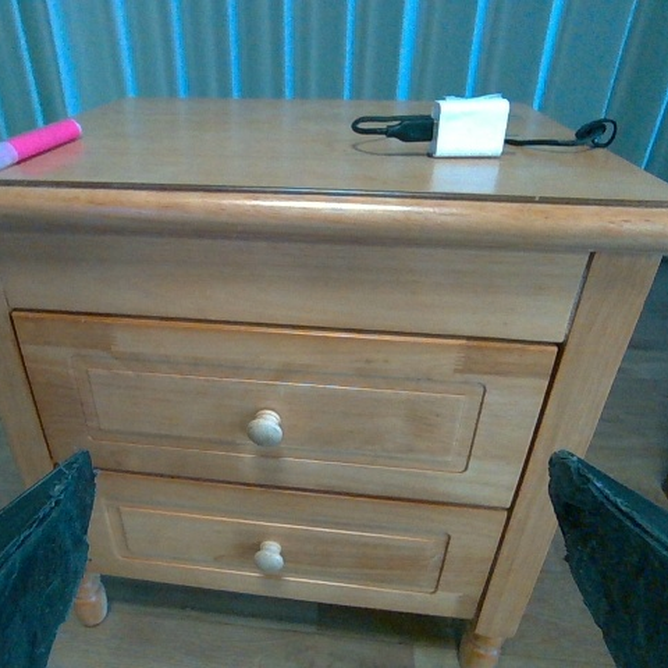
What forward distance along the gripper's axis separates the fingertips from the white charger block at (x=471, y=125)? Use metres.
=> 0.300 m.
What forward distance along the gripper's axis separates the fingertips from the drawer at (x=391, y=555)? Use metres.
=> 0.231 m.
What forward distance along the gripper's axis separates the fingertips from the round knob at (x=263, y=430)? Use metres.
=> 0.226 m.
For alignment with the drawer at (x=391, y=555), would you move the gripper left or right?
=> Right.
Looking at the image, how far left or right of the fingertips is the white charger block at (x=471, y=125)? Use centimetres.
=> Right: 12.2 cm.
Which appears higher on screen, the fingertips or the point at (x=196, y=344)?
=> The point at (x=196, y=344).
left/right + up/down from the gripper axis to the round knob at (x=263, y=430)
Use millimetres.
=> Left: 11 mm, then down: 177 mm.
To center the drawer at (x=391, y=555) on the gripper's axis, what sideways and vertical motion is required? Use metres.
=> Right: 0.095 m, then down: 0.314 m.
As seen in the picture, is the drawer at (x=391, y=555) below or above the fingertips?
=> Below.
